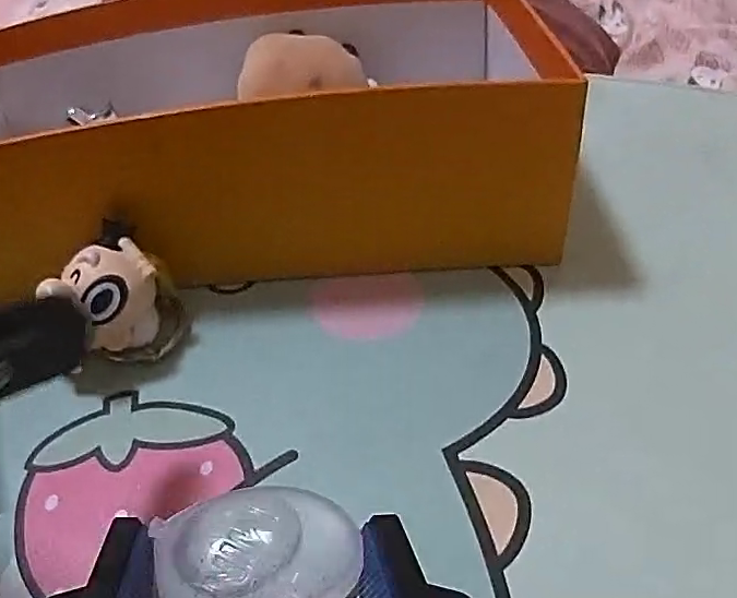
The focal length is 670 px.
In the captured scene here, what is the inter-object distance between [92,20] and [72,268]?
150 millimetres

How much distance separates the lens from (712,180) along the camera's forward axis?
0.844ft

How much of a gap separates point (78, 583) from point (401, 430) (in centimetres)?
9.3

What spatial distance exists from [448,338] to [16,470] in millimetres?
132

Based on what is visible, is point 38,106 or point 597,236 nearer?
point 597,236

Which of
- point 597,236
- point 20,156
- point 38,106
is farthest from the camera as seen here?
point 38,106

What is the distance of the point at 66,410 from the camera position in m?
0.18

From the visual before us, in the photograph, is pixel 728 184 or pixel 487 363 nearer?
pixel 487 363

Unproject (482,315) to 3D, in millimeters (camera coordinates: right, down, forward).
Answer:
(35, 5, 205)

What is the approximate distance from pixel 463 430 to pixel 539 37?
132 mm

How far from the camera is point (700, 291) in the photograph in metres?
0.21

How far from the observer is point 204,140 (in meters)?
0.18

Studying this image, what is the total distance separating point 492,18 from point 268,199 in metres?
0.14

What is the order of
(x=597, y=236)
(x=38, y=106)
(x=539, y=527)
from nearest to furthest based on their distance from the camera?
(x=539, y=527), (x=597, y=236), (x=38, y=106)

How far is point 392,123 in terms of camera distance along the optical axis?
7.02 inches

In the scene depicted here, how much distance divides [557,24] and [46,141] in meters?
0.34

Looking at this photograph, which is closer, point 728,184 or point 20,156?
point 20,156

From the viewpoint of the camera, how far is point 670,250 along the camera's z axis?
22.6 centimetres

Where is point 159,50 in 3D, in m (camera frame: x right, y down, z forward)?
(-0.090, -0.114, 0.278)

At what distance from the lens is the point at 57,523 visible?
15.6 cm

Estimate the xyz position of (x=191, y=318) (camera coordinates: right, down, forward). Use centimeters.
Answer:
(-5.7, 0.6, 21.1)

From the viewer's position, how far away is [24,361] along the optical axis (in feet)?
0.39

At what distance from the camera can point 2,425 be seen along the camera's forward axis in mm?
181
